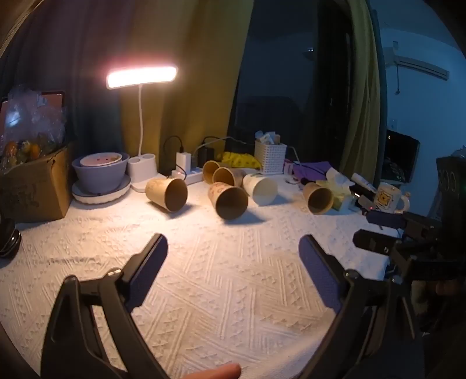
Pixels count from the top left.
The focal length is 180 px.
What's the depth to the white basket, in cm? Leave out the unit. 62.8
Measured side to side, is the tan cup near (169, 194) larger than 4cm? (Y/N) Y.
